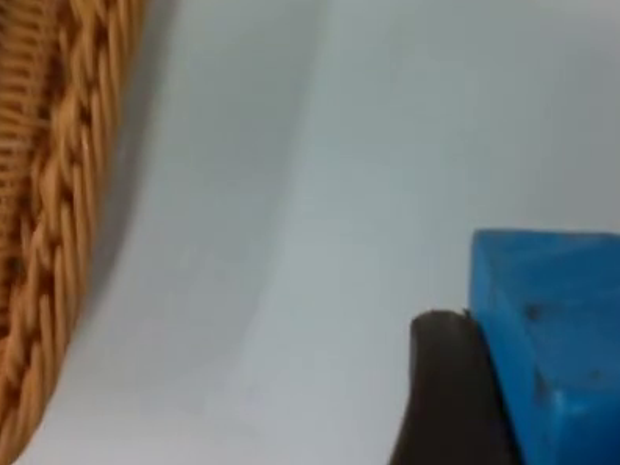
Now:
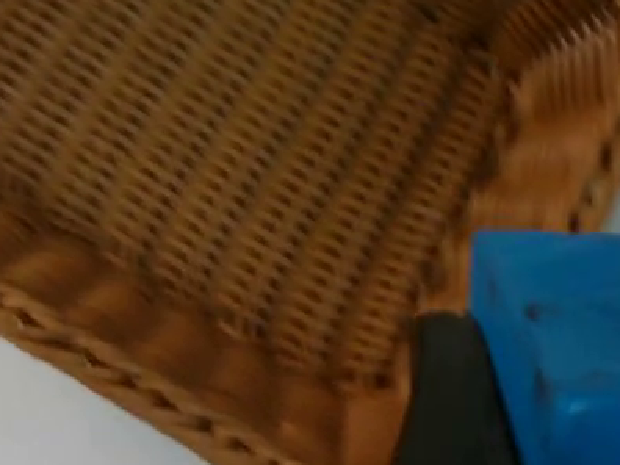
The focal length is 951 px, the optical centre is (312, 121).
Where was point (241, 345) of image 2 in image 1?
out of view
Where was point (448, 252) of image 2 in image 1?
[36, 177]
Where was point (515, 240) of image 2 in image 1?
on the gripper
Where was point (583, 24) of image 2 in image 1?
out of view
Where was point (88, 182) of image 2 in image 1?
out of view
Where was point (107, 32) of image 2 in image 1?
out of view
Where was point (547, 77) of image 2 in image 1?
out of view
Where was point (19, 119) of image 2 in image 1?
out of view
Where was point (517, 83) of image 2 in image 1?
out of view
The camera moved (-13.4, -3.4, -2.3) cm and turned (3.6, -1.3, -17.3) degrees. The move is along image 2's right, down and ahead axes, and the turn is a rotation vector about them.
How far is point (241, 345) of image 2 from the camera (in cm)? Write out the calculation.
Match in image 1: out of view, so can't triangulate
Estimated depth ≈ 32.8 cm
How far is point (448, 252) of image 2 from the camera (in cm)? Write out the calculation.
Match in image 1: (36, 177)
Lens distortion: small
With the camera's turn undone = (36, 177) rotated by (-3.6, 1.3, 17.3) degrees = (45, 154)
Shift in x = 45 − 448 = -403 px
Pixels from centre = 45 − 312 = -267 px
Depth = (focal length × move right − pixels from centre × move ahead) / shift = (951 × (-13.4) − (-267) × (-2.3)) / (-403) = (-12743.4 − 614.1) / (-403) = -13357.5 / (-403) = 33.1 cm
